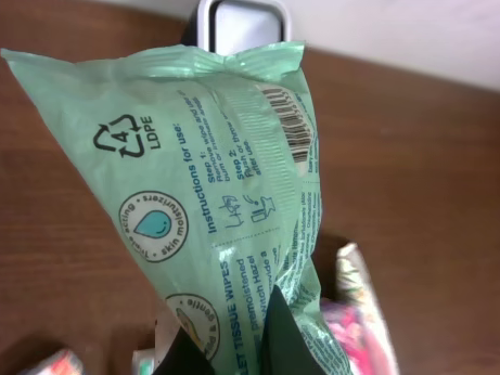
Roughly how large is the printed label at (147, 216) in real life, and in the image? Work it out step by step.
Actual size ≈ 1.4 cm
Edges: (128, 197), (179, 248)
Size in the image = √((179 − 128)² + (248 − 197)²) = 72 px
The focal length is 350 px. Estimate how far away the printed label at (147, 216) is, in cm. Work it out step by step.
Distance from the camera = focal length × actual size ÷ size in the image = 350 × 1.4 ÷ 72 = 6.8 cm
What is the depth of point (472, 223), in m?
0.526
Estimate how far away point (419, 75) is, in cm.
54.3
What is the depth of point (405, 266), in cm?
44.5
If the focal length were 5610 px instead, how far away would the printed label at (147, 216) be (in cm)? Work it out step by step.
Distance from the camera = focal length × actual size ÷ size in the image = 5610 × 1.4 ÷ 72 = 109.1 cm
